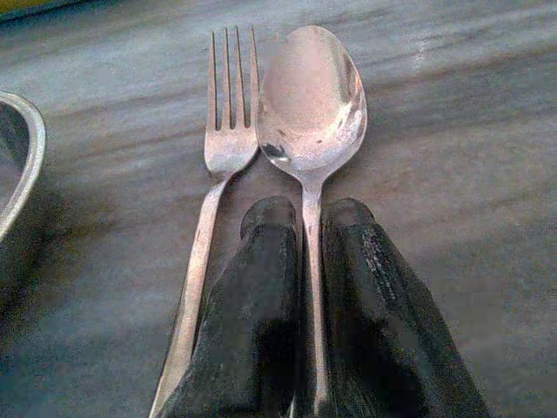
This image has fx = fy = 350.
Q1. depth from camera for the fork at column 227, row 121
I need it in meters.
A1. 0.131

Q2. Which one is more distant from the lens: the spot at column 114, row 219 or the spot at column 491, row 46?
A2. spot at column 491, row 46

Q3. How much distance lies between the spot at column 114, row 219 and the spoon at column 312, row 99, point to point in meters?
A3. 0.079

Q4. The spot at column 83, row 228 vs the spot at column 88, row 325: is the first one nearer the camera?
A4. no

Q5. Going by depth from the camera, is the spot at column 92, row 245 the nearer one relative to the spoon at column 312, row 99?
A5. yes

Q6. Depth to the spot at column 299, row 63, please. I need it in meters.
A6. 0.131

